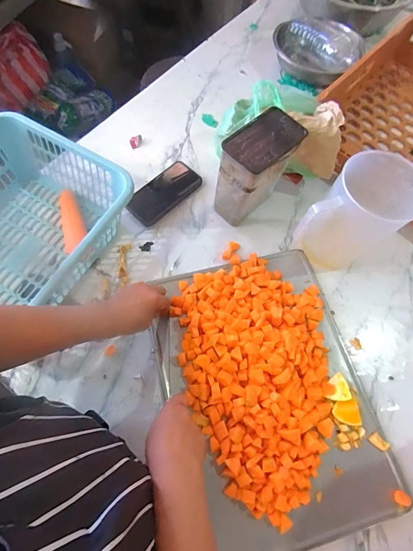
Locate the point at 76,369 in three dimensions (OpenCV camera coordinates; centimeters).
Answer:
(-22.0, 15.9, 52.6)

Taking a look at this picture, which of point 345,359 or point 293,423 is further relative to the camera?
point 345,359

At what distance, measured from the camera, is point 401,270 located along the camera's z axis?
2.022 feet

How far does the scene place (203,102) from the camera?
2.572ft

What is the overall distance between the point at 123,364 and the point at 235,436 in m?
0.21

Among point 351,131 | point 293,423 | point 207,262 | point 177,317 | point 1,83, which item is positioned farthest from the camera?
point 1,83

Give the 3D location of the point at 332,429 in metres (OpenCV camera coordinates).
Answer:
(0.201, 0.245, 0.511)

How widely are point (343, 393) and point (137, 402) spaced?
1.106ft

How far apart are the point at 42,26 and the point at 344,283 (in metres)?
1.72

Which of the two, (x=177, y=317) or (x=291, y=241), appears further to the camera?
(x=291, y=241)

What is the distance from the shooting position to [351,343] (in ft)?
1.92

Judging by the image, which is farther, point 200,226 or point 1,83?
point 1,83

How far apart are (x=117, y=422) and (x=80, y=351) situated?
0.13m

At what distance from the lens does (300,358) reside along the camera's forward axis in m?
0.53

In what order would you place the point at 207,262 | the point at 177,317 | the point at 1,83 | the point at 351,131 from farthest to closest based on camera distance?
the point at 1,83, the point at 351,131, the point at 207,262, the point at 177,317

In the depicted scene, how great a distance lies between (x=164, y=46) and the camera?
5.402 feet

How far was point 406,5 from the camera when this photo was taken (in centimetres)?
86.9

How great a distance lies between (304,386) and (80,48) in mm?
1812

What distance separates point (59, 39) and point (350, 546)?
193.4 centimetres

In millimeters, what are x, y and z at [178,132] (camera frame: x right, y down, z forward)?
(-68, -337, 734)

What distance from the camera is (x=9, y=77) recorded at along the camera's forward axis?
128.8cm

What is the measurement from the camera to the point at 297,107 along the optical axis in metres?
0.59

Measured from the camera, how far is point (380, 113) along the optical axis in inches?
31.48
